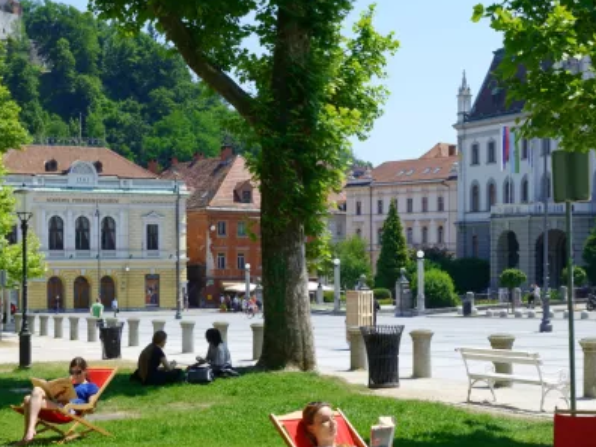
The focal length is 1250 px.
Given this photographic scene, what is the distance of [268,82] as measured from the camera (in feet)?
69.4

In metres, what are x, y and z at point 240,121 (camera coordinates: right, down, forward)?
(-0.98, -1.72, 21.15)

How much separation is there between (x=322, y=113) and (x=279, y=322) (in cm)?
360

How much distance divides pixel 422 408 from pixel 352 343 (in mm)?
7774

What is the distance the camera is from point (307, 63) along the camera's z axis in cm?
2059

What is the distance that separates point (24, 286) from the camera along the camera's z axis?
33.2 m

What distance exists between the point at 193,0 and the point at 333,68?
2882 millimetres

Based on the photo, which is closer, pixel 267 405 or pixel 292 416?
pixel 292 416

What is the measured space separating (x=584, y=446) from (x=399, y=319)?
50266 millimetres

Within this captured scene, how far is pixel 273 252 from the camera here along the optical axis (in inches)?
817

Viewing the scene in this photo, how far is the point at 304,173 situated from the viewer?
67.7ft

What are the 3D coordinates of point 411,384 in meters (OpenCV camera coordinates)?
(1.81, 2.57, 19.89)

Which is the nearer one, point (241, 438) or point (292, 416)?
point (292, 416)

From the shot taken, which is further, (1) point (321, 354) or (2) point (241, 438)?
(1) point (321, 354)

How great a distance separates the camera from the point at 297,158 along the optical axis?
20.2 metres

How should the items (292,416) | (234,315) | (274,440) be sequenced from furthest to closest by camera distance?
(234,315) > (274,440) > (292,416)

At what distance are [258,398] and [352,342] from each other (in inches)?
245

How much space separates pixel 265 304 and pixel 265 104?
3371 mm

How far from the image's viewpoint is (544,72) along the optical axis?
12169mm

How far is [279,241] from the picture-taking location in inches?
816

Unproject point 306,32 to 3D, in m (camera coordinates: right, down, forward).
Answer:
(0.13, -3.13, 20.72)

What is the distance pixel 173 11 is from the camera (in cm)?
1997

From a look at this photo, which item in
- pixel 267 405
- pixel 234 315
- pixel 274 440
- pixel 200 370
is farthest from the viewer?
pixel 234 315
